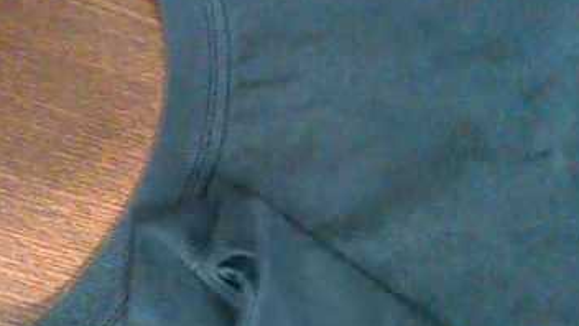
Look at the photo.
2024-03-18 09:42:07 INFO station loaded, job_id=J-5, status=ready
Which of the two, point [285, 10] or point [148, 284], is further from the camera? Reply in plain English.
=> Of the pair point [285, 10] and point [148, 284], the one farther out is point [285, 10].
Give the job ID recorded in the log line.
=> J-5
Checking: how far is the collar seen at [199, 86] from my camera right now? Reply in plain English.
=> The collar seen at [199, 86] appears at a camera distance of 20.8 centimeters.
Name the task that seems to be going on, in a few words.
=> Probably folding or flattening clothing
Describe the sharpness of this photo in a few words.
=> Soft and slightly blurry
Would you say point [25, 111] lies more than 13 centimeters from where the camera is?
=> Yes.
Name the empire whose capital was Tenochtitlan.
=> Tenochtitlan was the capital of the Aztec Empire.
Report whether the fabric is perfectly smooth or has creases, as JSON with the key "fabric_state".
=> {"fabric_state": "has creases"}
